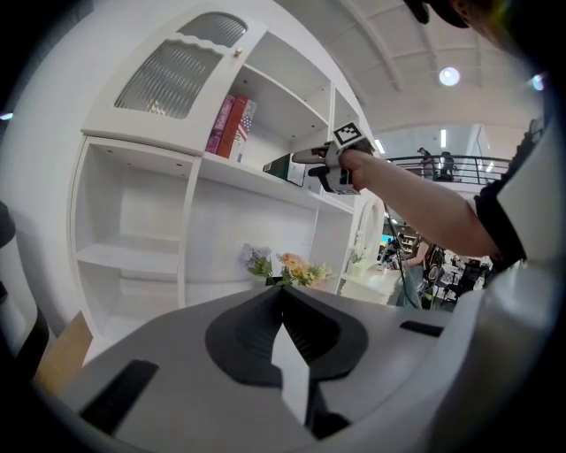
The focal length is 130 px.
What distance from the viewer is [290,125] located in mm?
512

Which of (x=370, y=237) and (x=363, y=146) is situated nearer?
(x=363, y=146)

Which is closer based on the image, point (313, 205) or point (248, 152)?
point (248, 152)

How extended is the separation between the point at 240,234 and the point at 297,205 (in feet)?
1.166

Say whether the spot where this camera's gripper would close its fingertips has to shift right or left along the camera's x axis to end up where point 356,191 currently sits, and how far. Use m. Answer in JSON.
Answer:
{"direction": "right", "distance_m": 0.156}

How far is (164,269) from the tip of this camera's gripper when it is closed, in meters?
0.296

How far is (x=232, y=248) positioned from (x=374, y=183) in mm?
554

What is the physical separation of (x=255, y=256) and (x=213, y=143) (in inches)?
17.07

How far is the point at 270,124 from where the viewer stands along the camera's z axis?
0.527 m

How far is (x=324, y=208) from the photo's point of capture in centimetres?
67.5

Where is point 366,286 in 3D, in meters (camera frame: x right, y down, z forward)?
(0.733, 0.541, 0.973)

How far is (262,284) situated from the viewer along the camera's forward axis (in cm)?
65.9

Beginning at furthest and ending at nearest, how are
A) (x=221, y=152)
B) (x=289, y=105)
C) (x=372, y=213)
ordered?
(x=372, y=213)
(x=289, y=105)
(x=221, y=152)

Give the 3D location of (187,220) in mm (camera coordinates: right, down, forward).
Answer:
(-198, -6, 250)

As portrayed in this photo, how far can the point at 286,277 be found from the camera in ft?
1.506

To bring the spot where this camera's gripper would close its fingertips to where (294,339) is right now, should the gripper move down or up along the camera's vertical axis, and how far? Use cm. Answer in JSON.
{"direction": "down", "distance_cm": 3.7}

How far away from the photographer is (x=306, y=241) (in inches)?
32.24

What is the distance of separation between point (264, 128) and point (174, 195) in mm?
494

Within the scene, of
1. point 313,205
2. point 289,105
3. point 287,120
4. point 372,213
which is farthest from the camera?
point 372,213

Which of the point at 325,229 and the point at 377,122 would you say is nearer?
the point at 325,229

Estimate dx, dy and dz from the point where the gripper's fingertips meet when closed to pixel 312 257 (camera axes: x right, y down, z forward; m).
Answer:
(0.193, 0.168, 0.721)

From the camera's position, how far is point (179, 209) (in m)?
0.417

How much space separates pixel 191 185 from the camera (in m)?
0.244

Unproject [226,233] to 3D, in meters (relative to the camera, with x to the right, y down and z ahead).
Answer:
(-0.231, 0.041, 0.540)

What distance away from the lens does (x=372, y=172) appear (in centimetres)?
22.6

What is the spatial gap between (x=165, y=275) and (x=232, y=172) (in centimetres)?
46.7

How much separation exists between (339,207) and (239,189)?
44.5 cm
